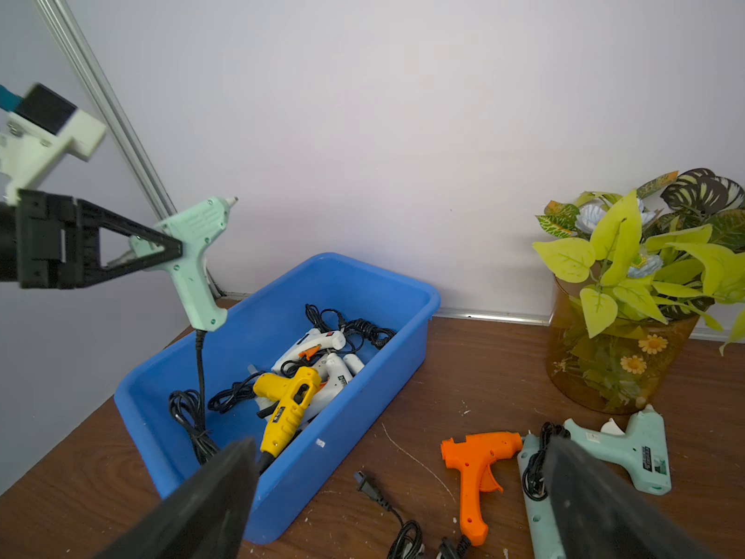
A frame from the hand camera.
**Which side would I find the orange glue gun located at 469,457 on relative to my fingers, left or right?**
From what I can see, right.

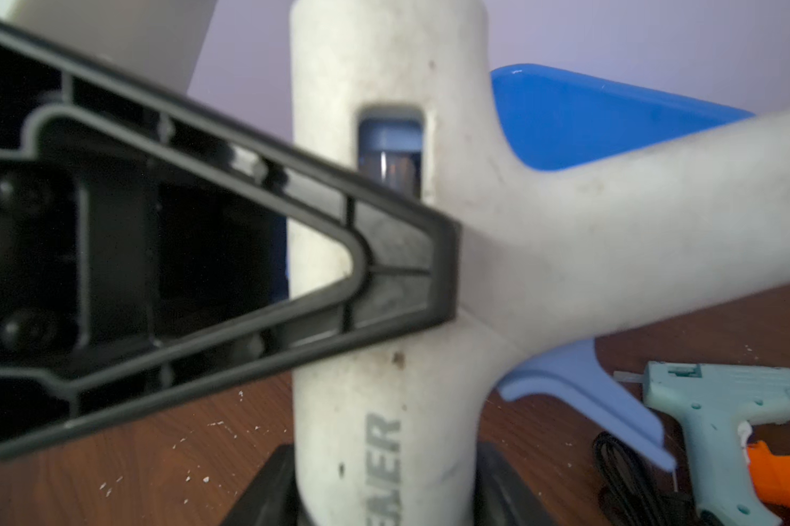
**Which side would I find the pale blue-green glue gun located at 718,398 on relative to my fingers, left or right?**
From what I can see, right.

